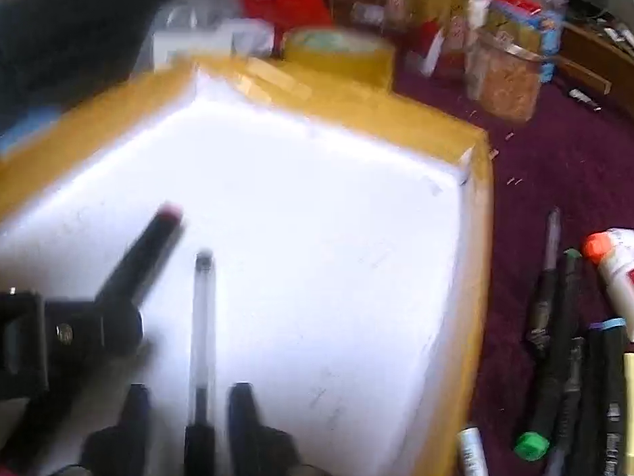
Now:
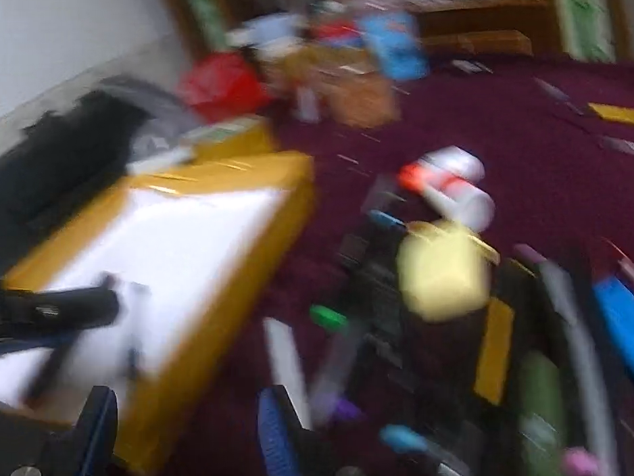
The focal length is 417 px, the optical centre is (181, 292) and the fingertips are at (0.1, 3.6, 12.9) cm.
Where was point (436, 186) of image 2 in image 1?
[630, 280]
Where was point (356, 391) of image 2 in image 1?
out of view
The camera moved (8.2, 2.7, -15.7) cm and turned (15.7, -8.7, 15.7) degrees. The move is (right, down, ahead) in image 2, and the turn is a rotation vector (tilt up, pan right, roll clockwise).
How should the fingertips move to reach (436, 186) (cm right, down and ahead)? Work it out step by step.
Match in image 1: (630, 280)
Lens distortion: too large to triangulate
Depth ≈ 25.3 cm
Right of the camera ≈ 18.4 cm
Down from the camera ≈ -7.7 cm
Offset = (right, down, depth) - fingertips = (18.4, -7.7, 25.3) - (0.1, 3.6, 12.9) = (18.3, -11.3, 12.4) cm
Between the fingers? no
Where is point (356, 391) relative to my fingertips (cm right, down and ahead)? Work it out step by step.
Match in image 1: out of view, so can't triangulate
Depth ≈ 18.1 cm
Right of the camera ≈ 8.3 cm
Down from the camera ≈ 4.7 cm
Offset = (right, down, depth) - fingertips = (8.3, 4.7, 18.1) - (0.1, 3.6, 12.9) = (8.2, 1.1, 5.2) cm
Between the fingers? no
